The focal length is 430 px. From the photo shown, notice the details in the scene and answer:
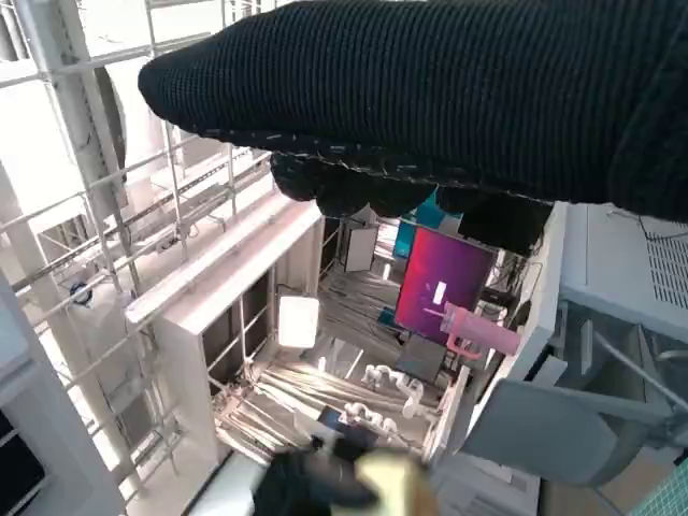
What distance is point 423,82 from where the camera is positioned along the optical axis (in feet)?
0.202

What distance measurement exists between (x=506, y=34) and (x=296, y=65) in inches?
1.23

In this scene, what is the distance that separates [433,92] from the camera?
0.201 ft

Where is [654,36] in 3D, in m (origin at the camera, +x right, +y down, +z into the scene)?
(0.036, -0.025, 0.050)

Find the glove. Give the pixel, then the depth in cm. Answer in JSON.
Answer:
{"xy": [430, 97], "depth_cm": 6.2}

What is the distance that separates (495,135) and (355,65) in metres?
0.023

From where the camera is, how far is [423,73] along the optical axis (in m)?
0.061

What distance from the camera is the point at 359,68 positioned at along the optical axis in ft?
0.209

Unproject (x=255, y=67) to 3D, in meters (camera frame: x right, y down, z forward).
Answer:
(-0.014, -0.031, 0.071)

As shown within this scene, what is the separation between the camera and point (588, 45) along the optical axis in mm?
53

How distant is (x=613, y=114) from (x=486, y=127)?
1.5 cm

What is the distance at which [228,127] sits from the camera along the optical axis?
78 millimetres

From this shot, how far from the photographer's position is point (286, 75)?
6.9 cm

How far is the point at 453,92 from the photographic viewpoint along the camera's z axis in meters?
0.061
